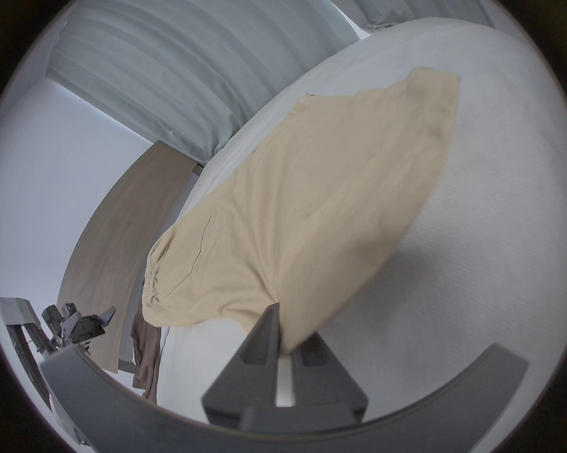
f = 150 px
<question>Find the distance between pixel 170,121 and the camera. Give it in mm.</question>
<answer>Somewhere near 836 millimeters.</answer>
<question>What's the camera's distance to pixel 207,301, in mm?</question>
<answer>Its depth is about 159 millimeters.</answer>
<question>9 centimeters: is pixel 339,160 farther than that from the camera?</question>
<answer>Yep</answer>
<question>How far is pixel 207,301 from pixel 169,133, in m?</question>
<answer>About 1.367 meters, straight-line.</answer>
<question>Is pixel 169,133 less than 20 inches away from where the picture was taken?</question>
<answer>Nope</answer>
